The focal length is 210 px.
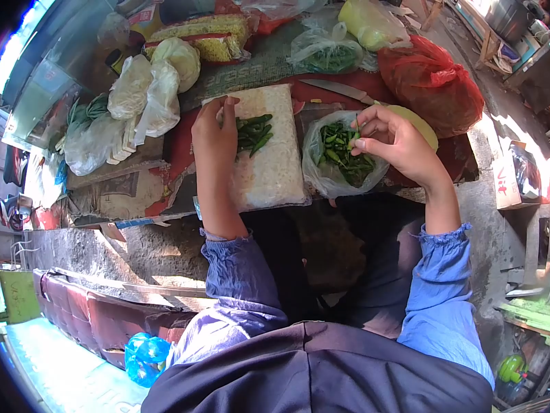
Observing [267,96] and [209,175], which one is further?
[267,96]

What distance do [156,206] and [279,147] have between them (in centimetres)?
26.9

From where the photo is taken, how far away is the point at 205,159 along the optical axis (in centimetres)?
27.7

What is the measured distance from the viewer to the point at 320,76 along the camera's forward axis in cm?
37.5

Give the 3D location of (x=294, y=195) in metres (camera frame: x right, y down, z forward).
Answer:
(0.030, -0.017, 0.334)

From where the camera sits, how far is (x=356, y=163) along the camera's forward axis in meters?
0.34

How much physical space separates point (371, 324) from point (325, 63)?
20.68 inches

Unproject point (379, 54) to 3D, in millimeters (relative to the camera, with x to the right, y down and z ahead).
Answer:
(226, -345, 343)

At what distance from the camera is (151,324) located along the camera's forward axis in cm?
58.3

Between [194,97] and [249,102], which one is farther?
[194,97]

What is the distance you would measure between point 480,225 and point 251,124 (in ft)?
4.63

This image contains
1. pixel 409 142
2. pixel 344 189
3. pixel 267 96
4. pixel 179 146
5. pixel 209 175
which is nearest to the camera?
pixel 409 142

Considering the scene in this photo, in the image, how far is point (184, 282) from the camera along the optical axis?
104.5 cm

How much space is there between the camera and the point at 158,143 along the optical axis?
0.36 metres

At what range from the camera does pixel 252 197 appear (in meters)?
0.34

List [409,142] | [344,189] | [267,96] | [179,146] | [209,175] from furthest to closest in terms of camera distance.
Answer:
[179,146] → [267,96] → [344,189] → [209,175] → [409,142]

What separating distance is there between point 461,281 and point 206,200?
0.40m

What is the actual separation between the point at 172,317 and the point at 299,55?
2.759ft

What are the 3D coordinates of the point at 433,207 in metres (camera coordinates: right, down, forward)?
(0.215, 0.003, 0.230)

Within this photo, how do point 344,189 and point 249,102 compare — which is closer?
point 344,189

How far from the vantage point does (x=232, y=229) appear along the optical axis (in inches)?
11.85

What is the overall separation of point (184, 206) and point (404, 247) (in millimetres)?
403

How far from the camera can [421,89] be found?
27.7 cm
